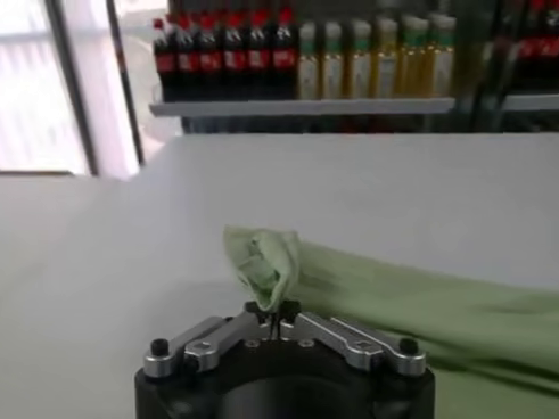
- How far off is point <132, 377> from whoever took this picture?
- 23.1 cm
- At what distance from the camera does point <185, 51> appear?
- 107.0 cm
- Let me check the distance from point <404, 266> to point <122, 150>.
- 189.1 cm
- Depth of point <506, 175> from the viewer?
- 47.3 cm
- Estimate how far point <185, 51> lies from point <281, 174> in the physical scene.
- 75.9 cm
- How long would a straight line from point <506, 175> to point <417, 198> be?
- 13.2 cm
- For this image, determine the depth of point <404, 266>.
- 32.4 cm
